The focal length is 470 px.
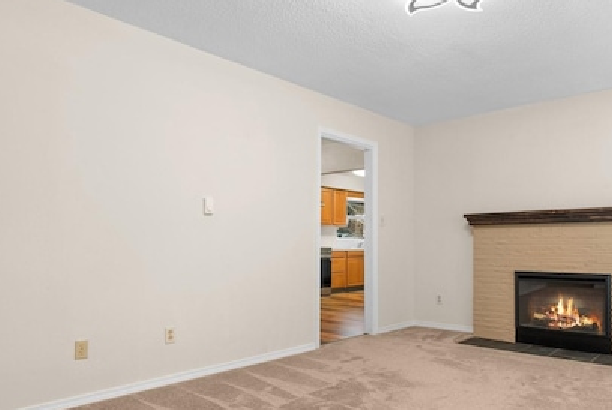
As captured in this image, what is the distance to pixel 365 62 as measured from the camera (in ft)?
12.4

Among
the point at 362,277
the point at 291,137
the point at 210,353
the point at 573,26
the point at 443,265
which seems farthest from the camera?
the point at 362,277

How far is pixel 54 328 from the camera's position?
293 centimetres

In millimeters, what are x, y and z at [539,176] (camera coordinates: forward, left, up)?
(4550, -2364, 293)

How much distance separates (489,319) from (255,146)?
290 centimetres

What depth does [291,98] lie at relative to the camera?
4.37 metres

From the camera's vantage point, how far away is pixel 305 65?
12.8 feet

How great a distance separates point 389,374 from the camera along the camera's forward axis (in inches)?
133

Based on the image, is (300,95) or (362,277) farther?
(362,277)

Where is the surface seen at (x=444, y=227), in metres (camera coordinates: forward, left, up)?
(5.29, -1.61, -0.26)

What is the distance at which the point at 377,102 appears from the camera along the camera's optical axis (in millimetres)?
4811

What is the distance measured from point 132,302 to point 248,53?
1.97 m

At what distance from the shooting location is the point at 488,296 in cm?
469

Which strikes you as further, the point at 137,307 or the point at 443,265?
the point at 443,265

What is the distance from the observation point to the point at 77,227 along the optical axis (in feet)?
10.0

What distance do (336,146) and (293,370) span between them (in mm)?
5087

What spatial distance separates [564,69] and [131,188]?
3401 mm

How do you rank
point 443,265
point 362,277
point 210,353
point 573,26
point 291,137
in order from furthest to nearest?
point 362,277, point 443,265, point 291,137, point 210,353, point 573,26

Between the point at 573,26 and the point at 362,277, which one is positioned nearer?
the point at 573,26

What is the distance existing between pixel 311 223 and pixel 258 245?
0.63 meters

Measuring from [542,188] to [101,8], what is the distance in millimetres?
3974

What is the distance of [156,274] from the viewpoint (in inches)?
133

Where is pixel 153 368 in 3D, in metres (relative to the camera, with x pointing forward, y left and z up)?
(3.32, 1.01, -1.11)
